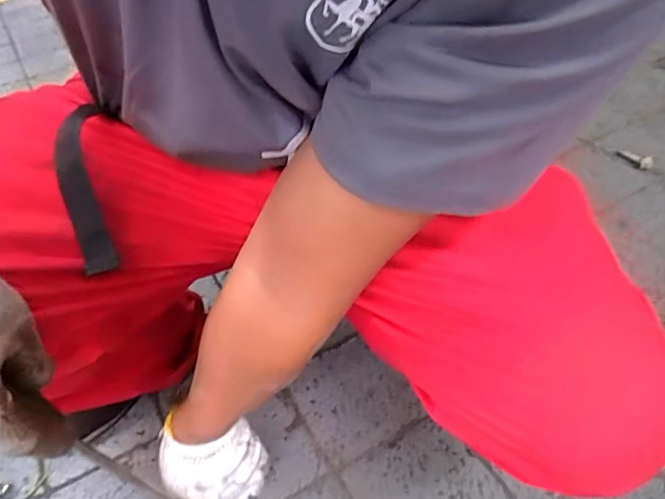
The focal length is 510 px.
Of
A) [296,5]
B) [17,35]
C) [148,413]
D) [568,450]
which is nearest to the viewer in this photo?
[296,5]

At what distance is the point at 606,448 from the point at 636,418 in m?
0.028

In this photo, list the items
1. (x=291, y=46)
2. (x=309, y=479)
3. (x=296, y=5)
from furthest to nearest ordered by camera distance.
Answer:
(x=309, y=479) > (x=291, y=46) > (x=296, y=5)

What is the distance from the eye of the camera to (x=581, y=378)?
34.7cm

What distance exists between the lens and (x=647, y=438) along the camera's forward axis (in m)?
0.324

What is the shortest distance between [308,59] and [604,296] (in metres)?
0.268

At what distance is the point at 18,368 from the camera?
0.254 metres

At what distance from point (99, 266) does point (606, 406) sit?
0.353m

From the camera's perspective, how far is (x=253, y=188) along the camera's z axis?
0.381 m

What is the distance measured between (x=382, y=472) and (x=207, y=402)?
26.6cm

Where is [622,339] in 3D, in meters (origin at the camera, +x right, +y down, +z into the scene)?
(0.198, 0.063, 0.352)

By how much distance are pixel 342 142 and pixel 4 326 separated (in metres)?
0.185

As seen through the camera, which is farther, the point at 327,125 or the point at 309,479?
the point at 309,479

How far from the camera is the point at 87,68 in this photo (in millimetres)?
361

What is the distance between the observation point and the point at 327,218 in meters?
0.275

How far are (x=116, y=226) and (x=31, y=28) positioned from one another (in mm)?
1680

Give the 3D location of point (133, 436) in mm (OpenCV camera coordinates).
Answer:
(-252, 237, 613)

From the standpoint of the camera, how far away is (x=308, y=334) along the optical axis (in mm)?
314

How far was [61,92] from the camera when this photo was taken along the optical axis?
458 millimetres

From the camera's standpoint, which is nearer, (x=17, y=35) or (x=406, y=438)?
(x=406, y=438)

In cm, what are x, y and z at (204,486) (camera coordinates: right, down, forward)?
(-12.6, 23.5, 47.7)

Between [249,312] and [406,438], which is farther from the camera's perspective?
[406,438]

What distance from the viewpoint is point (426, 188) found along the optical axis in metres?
0.253
